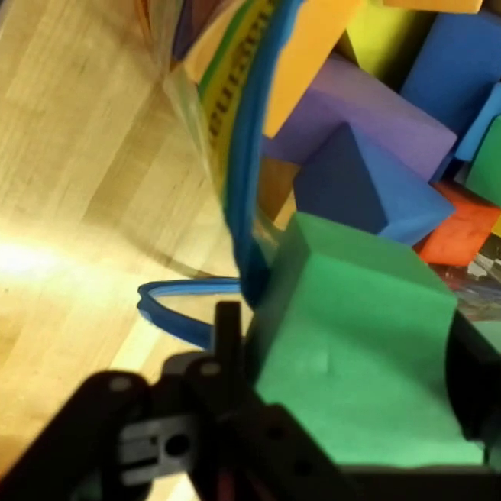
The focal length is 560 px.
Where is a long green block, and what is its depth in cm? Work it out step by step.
Location: (357, 382)
Edges: (256, 340), (446, 342)
Size in pixels = √((446 − 256)² + (342 − 340)²) = 190 px
True size ≈ 4.6 cm
Depth = focal length × true size / size in pixels = 560 × 4.6 / 190 = 13.6 cm
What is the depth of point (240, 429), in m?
0.094
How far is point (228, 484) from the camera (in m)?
0.101
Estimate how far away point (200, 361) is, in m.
0.123
